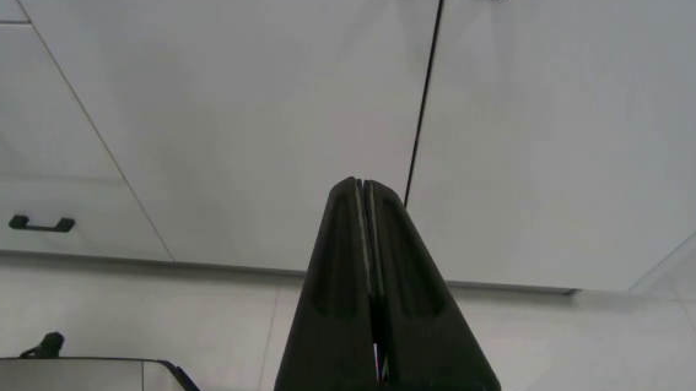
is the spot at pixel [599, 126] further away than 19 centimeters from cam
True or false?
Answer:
True
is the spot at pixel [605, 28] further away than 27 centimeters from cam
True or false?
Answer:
True
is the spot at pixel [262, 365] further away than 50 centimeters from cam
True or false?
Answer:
True
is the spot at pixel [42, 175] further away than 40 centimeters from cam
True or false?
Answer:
True
